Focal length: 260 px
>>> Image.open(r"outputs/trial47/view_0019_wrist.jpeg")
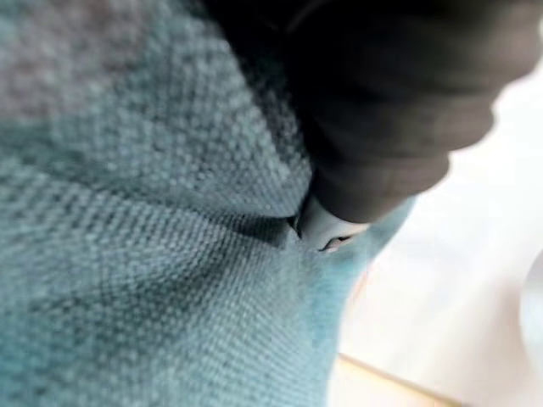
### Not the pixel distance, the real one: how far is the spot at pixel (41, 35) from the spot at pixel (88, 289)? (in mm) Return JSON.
{"value_mm": 54}

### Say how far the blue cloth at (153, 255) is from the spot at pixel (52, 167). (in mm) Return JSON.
{"value_mm": 30}

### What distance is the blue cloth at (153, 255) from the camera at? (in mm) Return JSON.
{"value_mm": 70}

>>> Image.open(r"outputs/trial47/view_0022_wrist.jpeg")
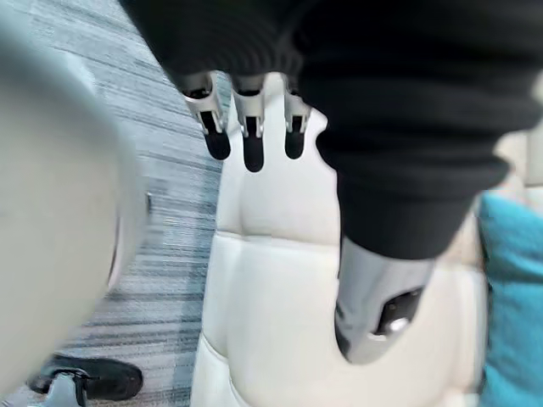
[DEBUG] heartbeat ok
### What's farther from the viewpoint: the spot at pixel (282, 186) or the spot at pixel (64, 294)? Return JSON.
{"value": "spot at pixel (282, 186)"}

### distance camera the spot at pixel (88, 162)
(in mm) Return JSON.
{"value_mm": 182}

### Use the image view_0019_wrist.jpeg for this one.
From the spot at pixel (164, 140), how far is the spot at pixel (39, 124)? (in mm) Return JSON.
{"value_mm": 22}

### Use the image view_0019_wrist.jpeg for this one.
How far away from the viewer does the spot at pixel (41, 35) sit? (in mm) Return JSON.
{"value_mm": 43}

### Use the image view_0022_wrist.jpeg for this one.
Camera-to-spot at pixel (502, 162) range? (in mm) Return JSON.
{"value_mm": 50}

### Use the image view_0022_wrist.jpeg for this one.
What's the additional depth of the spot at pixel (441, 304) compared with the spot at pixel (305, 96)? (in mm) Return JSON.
{"value_mm": 322}

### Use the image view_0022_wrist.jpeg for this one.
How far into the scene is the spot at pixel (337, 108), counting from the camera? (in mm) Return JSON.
{"value_mm": 57}

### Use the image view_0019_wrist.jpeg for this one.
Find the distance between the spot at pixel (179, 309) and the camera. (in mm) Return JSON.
{"value_mm": 73}

